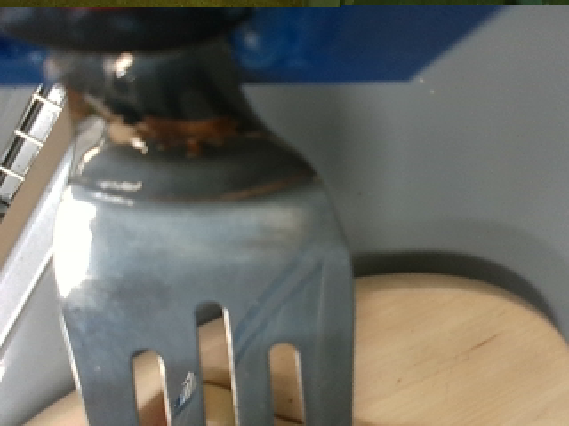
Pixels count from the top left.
> I'd like the distance from the camera to the point at (x=520, y=219).
approx. 15.1 centimetres
> Guess how far the point at (x=536, y=300) is from the lens.
approx. 16.2 centimetres
> What is the distance between the camera and the point at (x=436, y=323)?
approx. 13.9 centimetres
